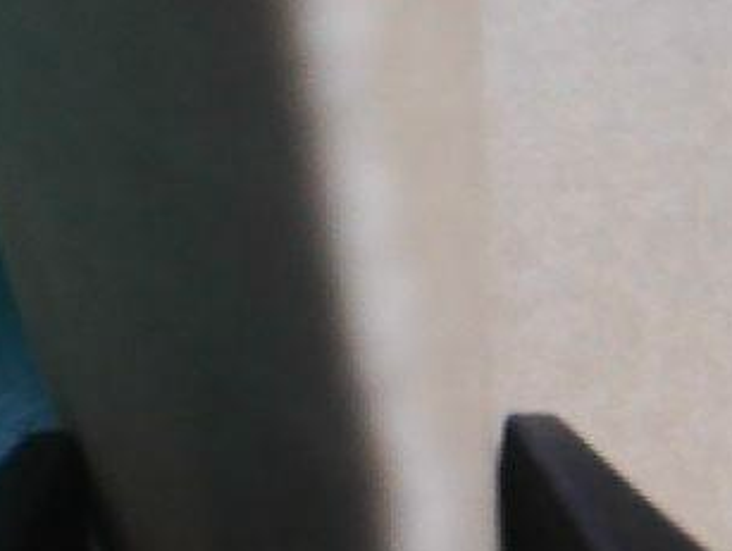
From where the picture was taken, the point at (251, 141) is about 3.4 in away.
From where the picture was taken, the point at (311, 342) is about 3.8 in away.
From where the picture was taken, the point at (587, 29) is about 10.1 in away.
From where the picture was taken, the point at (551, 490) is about 4.0 in away.
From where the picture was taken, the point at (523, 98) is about 10.0 in away.
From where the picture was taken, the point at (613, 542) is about 3.7 in away.
